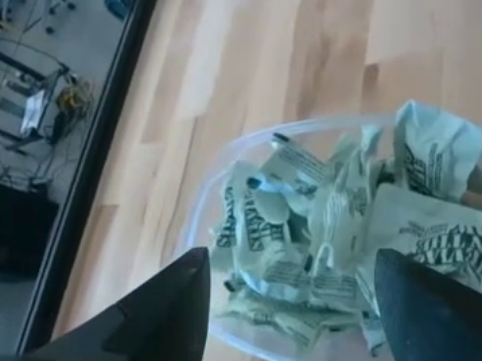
distance camera the container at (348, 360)
(in metres) Roughly is fine. Digits only. 0.19
sideways and vertical correction to aim the gripper at the container in metres? Roughly is fine. right: 0.03 and down: 0.08
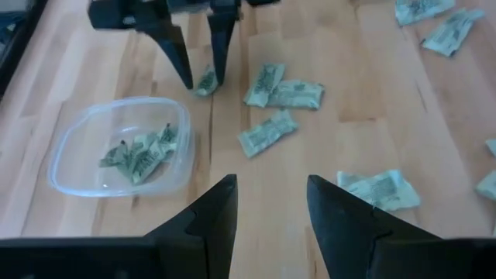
distance camera the container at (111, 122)
(in metres) Roughly is fine. Digits only. 0.31
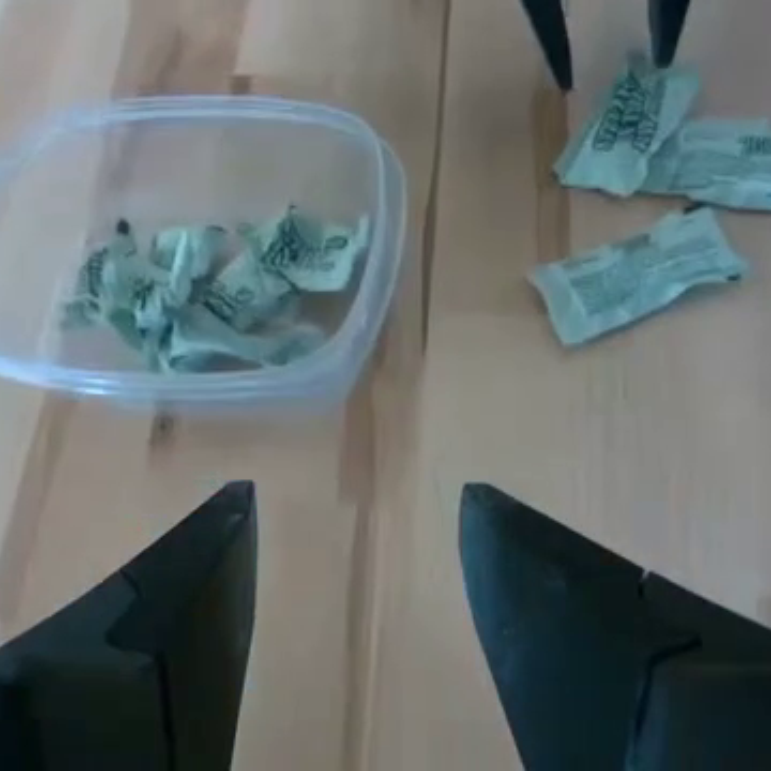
distance camera the container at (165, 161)
(in metres) Roughly is fine. Digits only. 0.27
